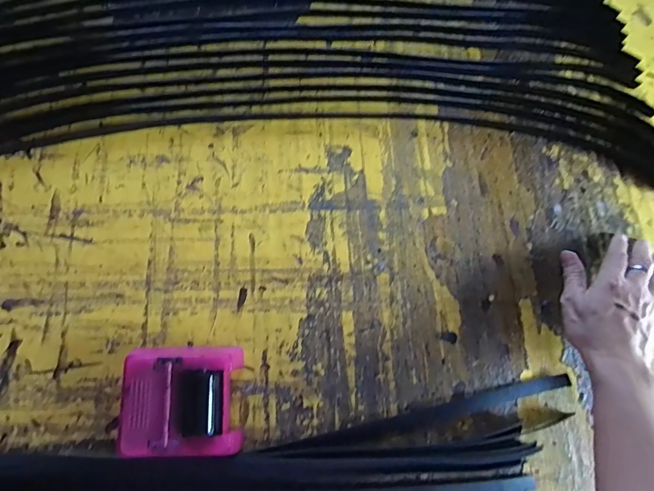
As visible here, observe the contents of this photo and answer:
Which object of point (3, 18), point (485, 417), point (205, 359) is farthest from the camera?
point (3, 18)

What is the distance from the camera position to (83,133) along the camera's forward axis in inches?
17.96

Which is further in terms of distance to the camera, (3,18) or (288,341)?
(3,18)

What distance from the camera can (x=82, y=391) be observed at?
0.38 meters

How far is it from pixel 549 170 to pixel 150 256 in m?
0.47

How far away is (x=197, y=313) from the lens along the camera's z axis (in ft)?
1.35

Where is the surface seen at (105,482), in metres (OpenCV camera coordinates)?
(-0.214, 0.229, 0.360)

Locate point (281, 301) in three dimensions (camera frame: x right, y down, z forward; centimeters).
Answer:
(-5.0, 6.0, 42.4)

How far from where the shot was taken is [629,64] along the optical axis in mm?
550

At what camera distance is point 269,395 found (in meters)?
0.40

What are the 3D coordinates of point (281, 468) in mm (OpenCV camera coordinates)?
(-45, 214, 376)

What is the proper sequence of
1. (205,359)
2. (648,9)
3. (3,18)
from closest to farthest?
1. (205,359)
2. (3,18)
3. (648,9)

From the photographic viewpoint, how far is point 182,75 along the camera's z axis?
49.3 cm

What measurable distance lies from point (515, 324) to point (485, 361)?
0.05 metres

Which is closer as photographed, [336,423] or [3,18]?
[336,423]

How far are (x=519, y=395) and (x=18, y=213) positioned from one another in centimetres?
57.6

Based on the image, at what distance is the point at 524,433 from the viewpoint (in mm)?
408

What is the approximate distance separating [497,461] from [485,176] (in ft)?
0.99

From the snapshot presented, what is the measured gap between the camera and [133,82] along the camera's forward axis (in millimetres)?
481

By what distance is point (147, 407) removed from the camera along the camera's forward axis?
0.35m

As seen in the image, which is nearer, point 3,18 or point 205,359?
point 205,359

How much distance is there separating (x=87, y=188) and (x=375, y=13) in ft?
1.45

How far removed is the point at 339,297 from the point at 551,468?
254 mm
